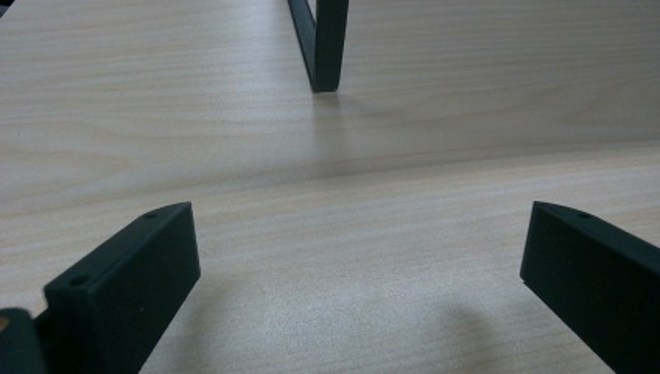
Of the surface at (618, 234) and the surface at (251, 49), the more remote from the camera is the surface at (251, 49).
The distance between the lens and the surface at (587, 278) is 7.8 centimeters.
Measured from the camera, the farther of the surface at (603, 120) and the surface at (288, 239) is the surface at (603, 120).
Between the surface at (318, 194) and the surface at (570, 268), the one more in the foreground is the surface at (570, 268).
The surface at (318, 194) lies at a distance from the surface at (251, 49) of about 14.7 centimeters.
